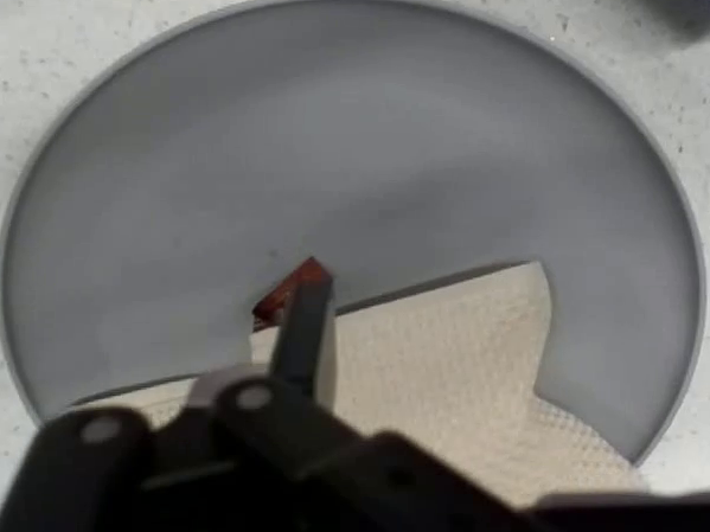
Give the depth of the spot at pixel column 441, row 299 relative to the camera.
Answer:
Approximately 31.4cm
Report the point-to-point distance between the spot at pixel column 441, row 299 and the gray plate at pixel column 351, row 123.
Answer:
Approximately 7.1cm
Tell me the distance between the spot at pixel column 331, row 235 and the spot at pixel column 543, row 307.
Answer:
Approximately 8.4cm
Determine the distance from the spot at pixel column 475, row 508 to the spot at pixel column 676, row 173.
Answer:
Approximately 25.7cm
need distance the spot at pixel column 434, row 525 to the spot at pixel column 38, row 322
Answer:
Approximately 28.6cm
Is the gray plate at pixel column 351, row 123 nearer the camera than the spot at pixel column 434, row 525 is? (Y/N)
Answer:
N
